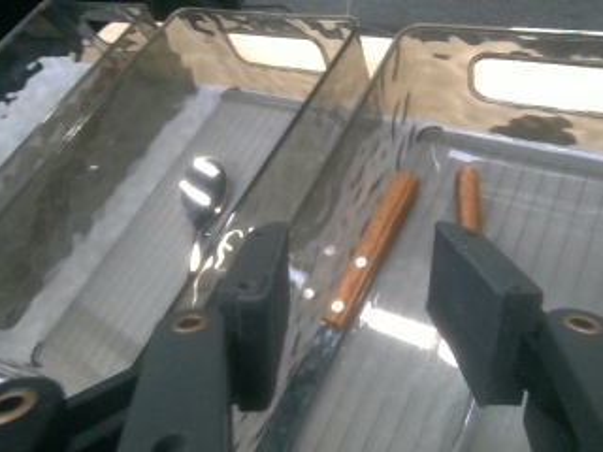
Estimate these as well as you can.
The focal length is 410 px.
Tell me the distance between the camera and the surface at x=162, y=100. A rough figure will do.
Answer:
Somewhere near 31 centimetres.
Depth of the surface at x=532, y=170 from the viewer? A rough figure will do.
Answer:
Around 23 centimetres.
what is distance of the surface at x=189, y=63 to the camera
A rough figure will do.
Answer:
Close to 32 centimetres.
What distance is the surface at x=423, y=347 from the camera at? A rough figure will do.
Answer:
20 centimetres from the camera.
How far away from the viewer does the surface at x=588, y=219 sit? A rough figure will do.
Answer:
It's 20 centimetres away.
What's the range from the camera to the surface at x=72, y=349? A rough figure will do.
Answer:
Around 28 centimetres.
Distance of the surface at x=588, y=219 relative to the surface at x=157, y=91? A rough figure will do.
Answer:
My estimate is 29 centimetres.
